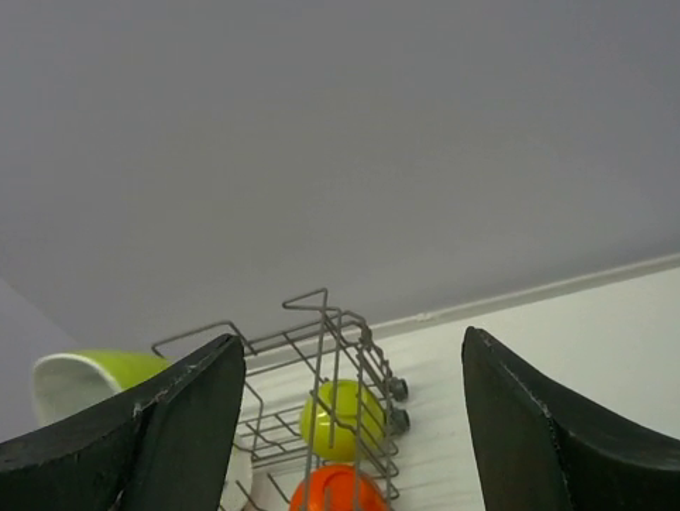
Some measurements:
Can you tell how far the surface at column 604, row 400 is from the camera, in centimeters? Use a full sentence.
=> In this image, the depth of the surface at column 604, row 400 is roughly 64.2 cm.
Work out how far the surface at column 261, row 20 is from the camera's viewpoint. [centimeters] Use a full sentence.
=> The surface at column 261, row 20 has a depth from the camera of 59.9 cm.
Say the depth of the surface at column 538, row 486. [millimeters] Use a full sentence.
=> The estimated depth of the surface at column 538, row 486 from the camera is 82 mm.
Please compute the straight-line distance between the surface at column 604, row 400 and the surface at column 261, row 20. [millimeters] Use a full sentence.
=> Taking depth into account, the surface at column 604, row 400 and the surface at column 261, row 20 are 581 mm apart.
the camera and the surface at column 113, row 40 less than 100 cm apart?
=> Yes.
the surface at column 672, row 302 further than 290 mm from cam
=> Yes.
